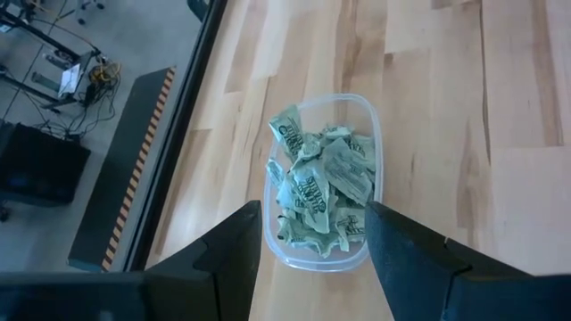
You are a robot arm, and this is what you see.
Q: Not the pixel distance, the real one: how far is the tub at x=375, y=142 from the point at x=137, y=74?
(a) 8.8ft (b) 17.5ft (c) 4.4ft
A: a
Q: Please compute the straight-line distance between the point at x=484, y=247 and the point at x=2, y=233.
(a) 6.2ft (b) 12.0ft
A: b
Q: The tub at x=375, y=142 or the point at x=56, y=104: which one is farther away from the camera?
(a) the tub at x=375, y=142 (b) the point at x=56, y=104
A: b
